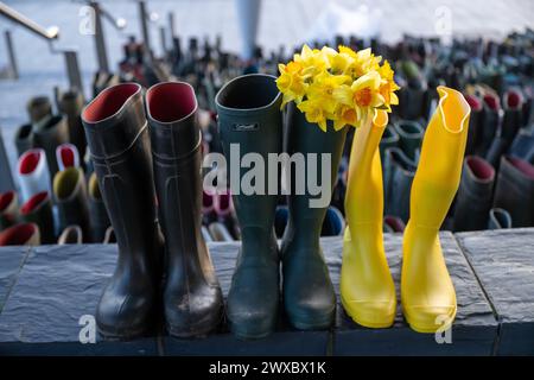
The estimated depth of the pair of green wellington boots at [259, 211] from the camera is 1.34 meters.
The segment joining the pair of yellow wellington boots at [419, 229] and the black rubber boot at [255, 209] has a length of 0.28 meters.
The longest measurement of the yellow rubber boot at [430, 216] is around 0.39 meters.
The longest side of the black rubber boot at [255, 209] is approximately 0.42 meters.
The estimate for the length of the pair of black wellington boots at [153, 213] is 0.40 meters.
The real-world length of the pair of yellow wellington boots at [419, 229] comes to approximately 0.40 meters.
